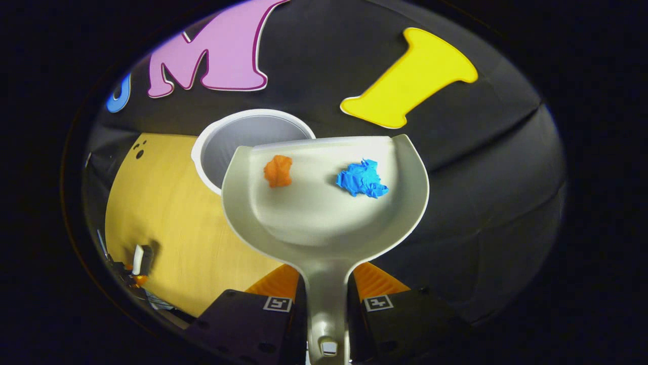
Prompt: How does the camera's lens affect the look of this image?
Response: Round fisheye view with black edges

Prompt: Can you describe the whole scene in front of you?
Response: A pale dustpan carrying a crumpled orange scrap and a crumpled blue scrap is in front of me, next to a round white and grey container. Beneath are a light wood-coloured surface and a dark, creased covering. Large colourful letter shapes, including a purple M and a yellow I, lie further away.

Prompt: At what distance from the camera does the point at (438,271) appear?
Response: 17.8 in.

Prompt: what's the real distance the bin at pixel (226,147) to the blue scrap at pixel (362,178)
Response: 11.6 in.

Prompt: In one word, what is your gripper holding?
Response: Dustpan

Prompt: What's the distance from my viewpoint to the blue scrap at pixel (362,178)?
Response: 6.7 in.

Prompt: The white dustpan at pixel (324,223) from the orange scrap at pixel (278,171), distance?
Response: 3.3 in.

